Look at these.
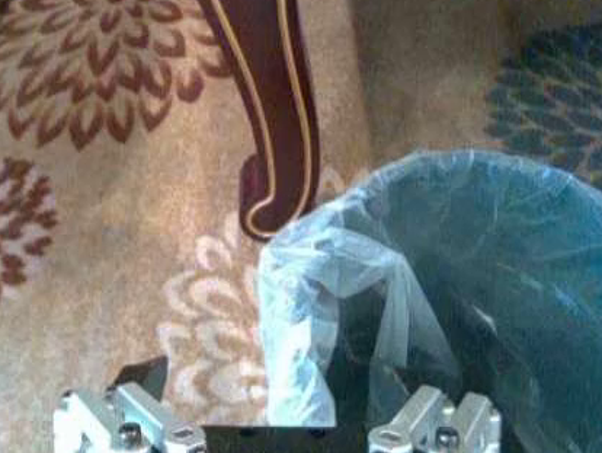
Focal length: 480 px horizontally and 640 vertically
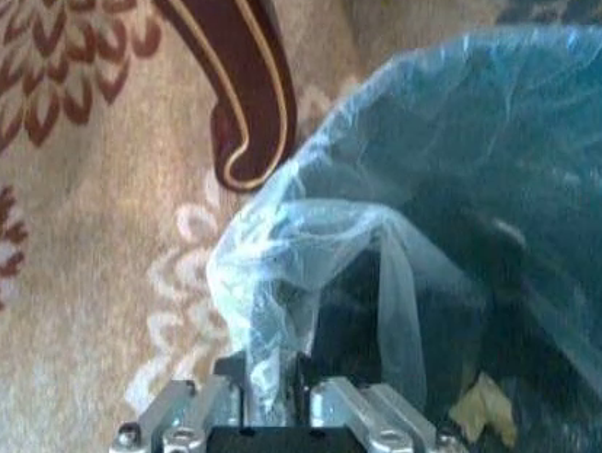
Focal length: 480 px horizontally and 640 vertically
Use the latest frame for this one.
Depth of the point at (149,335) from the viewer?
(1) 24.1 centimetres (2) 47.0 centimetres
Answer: 2
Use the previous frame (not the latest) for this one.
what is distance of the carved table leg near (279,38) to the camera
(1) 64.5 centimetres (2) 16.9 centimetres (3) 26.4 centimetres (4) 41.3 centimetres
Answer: 4
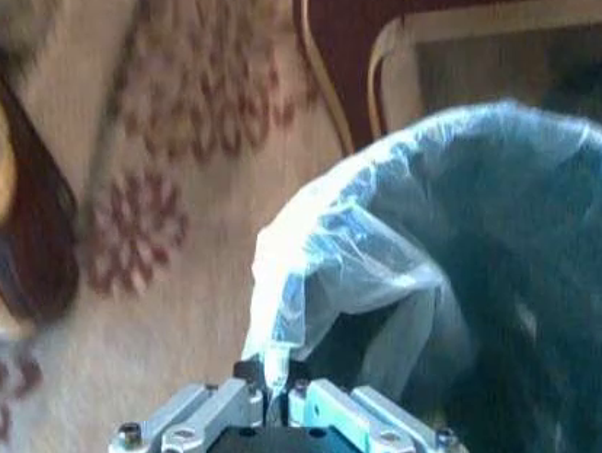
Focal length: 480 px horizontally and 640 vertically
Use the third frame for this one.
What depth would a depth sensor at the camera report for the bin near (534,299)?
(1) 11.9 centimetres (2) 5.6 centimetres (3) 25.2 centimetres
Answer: 3
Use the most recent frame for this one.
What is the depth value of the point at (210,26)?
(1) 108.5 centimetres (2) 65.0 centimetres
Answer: 1
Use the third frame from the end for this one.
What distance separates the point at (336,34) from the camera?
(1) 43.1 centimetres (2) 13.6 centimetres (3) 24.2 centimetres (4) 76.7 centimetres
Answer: 4
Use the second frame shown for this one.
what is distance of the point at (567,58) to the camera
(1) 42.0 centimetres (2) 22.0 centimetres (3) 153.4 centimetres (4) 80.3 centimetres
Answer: 2
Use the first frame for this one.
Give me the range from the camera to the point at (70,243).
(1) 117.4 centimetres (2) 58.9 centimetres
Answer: 2
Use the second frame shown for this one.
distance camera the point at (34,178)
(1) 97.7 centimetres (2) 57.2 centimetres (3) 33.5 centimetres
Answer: 2
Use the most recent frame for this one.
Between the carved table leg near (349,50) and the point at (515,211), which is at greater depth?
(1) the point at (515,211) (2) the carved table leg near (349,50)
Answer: 2
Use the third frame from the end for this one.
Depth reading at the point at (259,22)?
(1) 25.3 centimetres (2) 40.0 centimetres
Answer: 2
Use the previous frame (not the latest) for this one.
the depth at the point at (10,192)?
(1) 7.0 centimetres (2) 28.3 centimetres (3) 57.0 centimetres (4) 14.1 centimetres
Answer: 3
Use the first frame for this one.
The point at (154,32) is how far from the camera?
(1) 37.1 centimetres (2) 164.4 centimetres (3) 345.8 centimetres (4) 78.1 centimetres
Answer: 4
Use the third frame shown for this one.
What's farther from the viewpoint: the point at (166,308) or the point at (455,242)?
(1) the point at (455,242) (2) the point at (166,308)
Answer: 2
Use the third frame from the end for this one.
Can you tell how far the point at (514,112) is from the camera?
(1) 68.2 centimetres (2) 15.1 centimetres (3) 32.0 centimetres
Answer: 1
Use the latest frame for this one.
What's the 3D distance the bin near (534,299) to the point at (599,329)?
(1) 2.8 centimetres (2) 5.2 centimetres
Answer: 1
